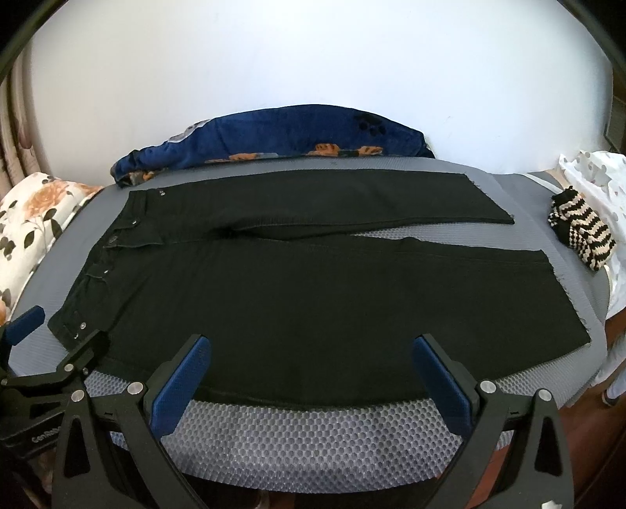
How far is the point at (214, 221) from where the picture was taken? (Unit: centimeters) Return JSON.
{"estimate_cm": 31}
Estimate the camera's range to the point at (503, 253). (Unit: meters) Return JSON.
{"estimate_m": 0.28}
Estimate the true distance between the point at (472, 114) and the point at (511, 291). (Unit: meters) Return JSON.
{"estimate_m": 0.55}
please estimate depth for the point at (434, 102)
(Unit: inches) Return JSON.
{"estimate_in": 18}
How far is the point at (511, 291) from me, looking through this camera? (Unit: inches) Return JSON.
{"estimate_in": 9}
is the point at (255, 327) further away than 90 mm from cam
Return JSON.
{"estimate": true}
